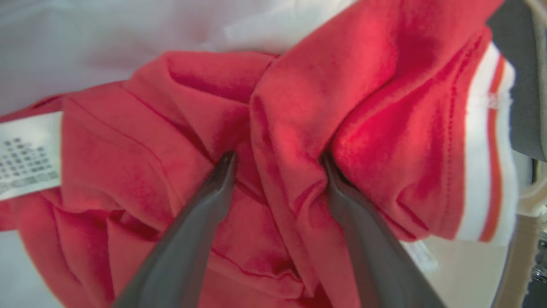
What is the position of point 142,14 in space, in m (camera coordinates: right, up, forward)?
(-0.049, 0.048, 0.074)

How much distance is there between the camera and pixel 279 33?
0.108m

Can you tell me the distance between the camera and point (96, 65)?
0.078m

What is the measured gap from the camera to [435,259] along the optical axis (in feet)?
0.433

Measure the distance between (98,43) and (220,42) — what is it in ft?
0.169

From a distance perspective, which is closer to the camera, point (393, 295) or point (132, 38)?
point (393, 295)

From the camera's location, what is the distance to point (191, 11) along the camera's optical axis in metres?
0.085

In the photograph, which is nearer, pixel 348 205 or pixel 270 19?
pixel 348 205

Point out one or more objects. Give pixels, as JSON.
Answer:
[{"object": "white label", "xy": [25, 156]}, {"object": "clothing", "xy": [299, 106]}]

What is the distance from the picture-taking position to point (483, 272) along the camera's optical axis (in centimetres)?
11.1

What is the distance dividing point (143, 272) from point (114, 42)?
8.0 centimetres

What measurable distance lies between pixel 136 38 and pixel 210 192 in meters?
0.067

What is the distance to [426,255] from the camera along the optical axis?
0.134 metres

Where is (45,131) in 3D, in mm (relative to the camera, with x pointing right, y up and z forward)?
(-96, 6, 82)

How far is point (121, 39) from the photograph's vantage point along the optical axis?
0.077m

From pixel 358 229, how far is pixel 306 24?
9.7 cm

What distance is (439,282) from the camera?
0.126m

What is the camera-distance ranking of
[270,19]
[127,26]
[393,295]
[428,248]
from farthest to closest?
[428,248]
[270,19]
[127,26]
[393,295]
